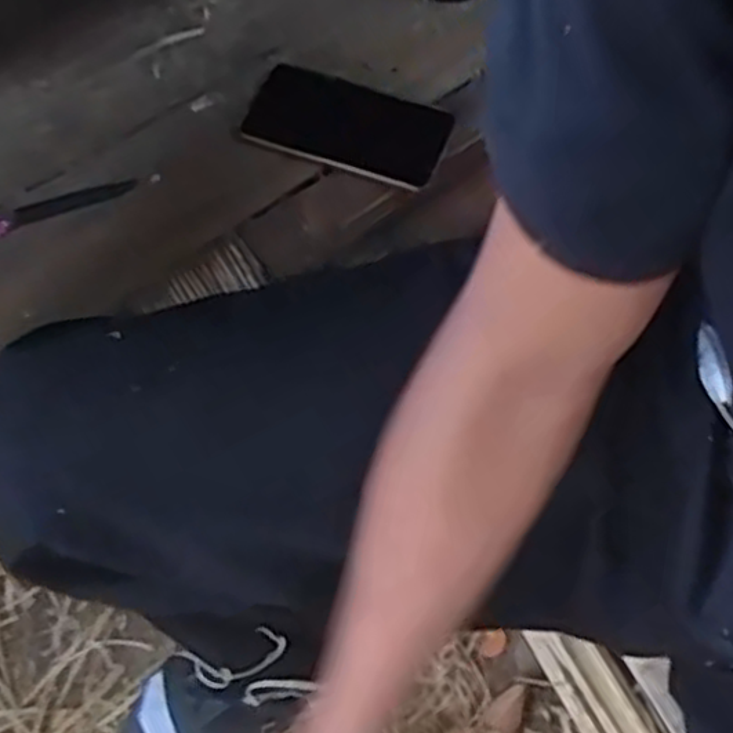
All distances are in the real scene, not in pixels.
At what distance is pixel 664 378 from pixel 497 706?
0.489 meters

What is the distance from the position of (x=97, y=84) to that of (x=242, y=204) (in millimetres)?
184

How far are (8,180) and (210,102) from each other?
0.169 m

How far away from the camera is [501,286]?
32.7 centimetres

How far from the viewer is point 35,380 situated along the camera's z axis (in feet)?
1.390

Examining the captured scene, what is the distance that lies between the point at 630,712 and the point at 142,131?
1.860ft

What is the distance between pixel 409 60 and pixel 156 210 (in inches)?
9.38

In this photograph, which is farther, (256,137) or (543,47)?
(256,137)

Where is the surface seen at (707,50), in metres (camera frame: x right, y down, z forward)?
(0.084, -0.078, 0.212)

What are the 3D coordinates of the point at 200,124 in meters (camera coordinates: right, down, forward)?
(-0.135, -0.200, 0.761)

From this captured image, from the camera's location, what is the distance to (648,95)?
0.760 ft

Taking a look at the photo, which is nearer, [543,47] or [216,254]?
[543,47]

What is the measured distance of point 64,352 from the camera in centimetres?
43.0

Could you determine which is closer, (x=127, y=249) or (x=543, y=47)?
(x=543, y=47)

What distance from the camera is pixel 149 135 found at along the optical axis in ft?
2.482

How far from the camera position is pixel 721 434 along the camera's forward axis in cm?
39.1

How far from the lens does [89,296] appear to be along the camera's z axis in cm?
70.4

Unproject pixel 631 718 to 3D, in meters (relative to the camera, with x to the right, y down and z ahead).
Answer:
(0.153, 0.202, 0.518)

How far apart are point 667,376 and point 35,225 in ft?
1.742

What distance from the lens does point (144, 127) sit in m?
0.762

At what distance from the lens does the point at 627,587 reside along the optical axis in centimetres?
44.1
